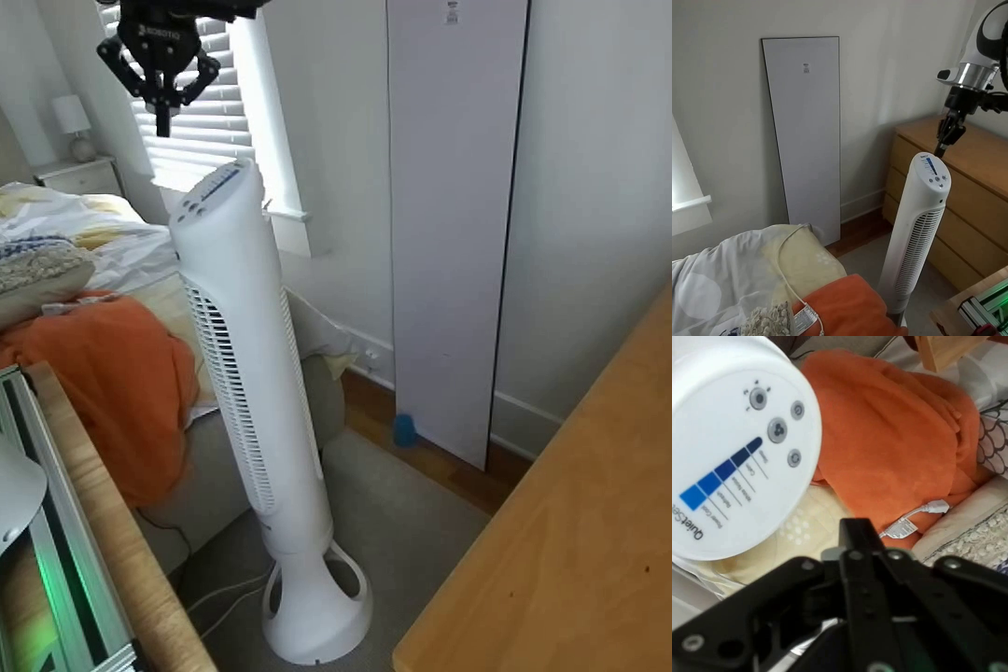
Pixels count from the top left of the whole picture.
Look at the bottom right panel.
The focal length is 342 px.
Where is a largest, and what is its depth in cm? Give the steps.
Pixel: (777, 429)
Endpoints: (777, 418), (777, 443)
Size in pixels = 443 - 418 = 25 px
Real size ≈ 1.6 cm
Depth = focal length × real size / size in pixels = 342 × 1.6 / 25 = 21.9 cm
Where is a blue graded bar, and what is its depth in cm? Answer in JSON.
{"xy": [721, 474], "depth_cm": 20.1}
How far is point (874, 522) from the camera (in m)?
0.627
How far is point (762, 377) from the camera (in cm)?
20.3
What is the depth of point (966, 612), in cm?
8.9
